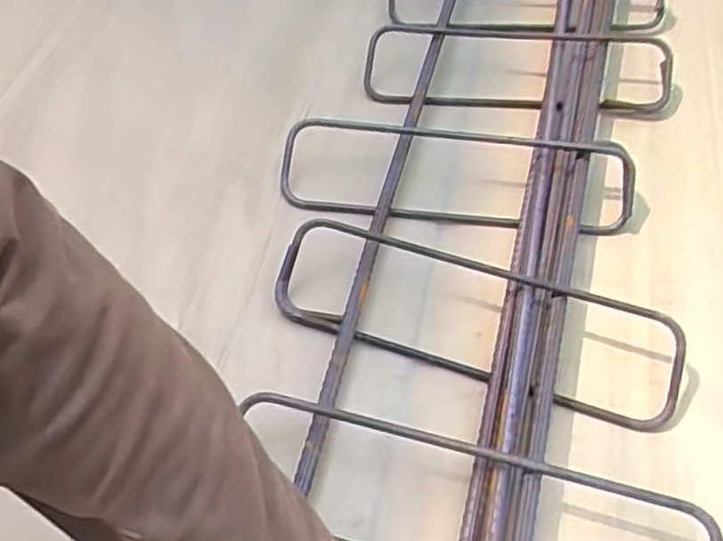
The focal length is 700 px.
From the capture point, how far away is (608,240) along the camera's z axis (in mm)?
602

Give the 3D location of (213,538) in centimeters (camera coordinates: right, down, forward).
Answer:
(-5.8, 10.5, 27.4)

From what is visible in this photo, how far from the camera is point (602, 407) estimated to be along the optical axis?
0.500 metres

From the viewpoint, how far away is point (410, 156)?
24.98 inches

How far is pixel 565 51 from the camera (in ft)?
2.458

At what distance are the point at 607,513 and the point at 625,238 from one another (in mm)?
250

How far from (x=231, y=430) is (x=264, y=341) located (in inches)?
10.04

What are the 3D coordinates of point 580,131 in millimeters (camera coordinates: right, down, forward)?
(221, -141, 705)

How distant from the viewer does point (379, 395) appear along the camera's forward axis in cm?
51.0

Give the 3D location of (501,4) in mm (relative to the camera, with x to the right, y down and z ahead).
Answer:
(174, -329, 864)

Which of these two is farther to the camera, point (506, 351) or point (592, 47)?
point (592, 47)

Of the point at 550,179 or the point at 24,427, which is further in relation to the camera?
the point at 550,179

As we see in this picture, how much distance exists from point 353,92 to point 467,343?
347mm

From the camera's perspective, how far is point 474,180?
2.082 ft

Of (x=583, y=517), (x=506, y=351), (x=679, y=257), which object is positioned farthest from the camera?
(x=679, y=257)

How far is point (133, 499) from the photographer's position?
0.269 metres

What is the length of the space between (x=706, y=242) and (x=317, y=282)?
1.159 feet

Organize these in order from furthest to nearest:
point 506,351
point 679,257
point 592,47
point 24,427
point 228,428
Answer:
point 592,47 > point 679,257 > point 506,351 > point 228,428 > point 24,427

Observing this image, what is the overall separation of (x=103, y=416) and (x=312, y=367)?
0.297m

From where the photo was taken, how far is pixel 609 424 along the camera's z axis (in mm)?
491

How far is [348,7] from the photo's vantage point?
37.82 inches

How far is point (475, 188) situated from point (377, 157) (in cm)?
9.3

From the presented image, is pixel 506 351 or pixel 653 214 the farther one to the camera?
pixel 653 214
